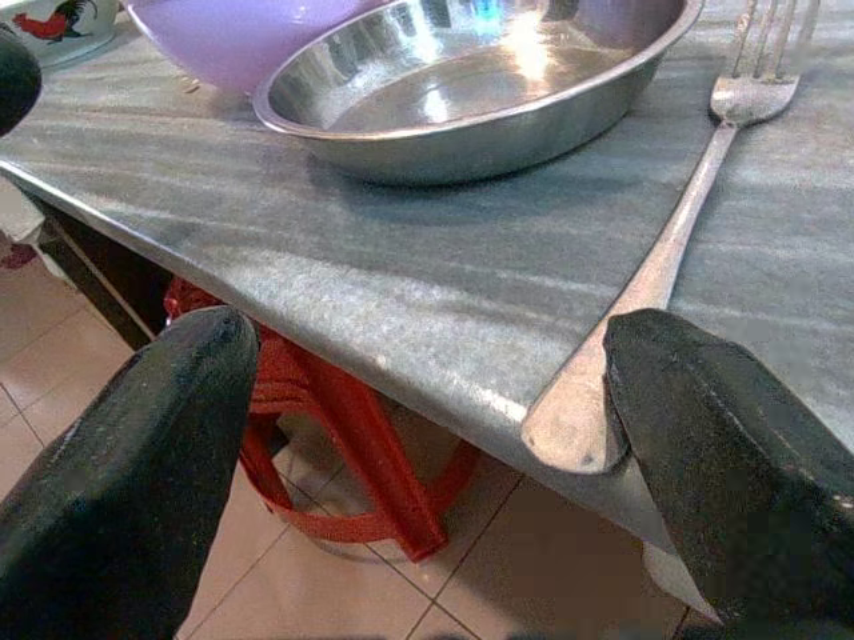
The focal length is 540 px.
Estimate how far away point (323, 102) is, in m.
0.216
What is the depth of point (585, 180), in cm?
15.7
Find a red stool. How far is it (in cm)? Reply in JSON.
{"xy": [298, 383], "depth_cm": 56.7}
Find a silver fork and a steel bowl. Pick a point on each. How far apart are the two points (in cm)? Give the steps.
Silver fork: pixel (567, 434), depth ≈ 9.8 cm
Steel bowl: pixel (424, 92), depth ≈ 22.6 cm
Offset in the image plane ≈ 11.7 cm
Depth offset = 22.6 − 9.8 = 12.8 cm
Straight-line distance = √(offset in the image plane² + depth offset²) = √(11.7² + 12.8²) = 17.3 cm
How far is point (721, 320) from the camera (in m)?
0.108
